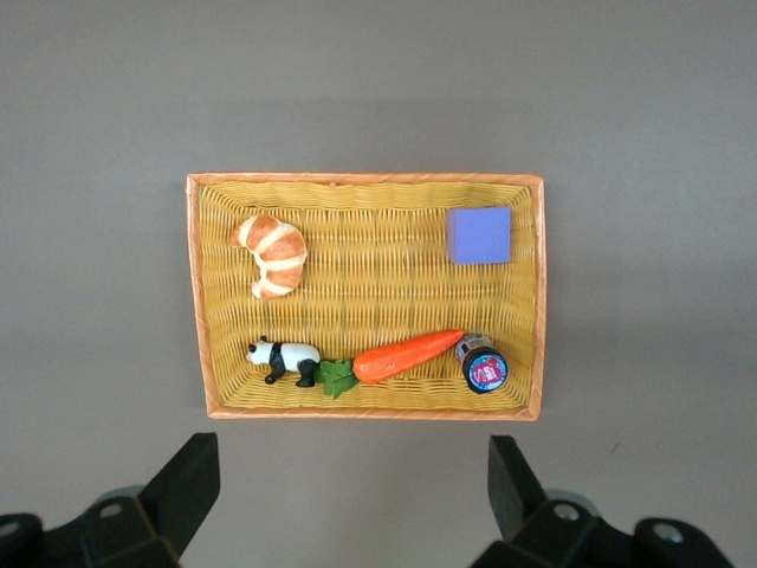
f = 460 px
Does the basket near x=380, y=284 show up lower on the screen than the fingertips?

no

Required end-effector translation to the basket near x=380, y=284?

right: 0.007 meters, up: 0.031 meters, forward: 0.419 meters

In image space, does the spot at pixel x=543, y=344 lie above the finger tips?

yes

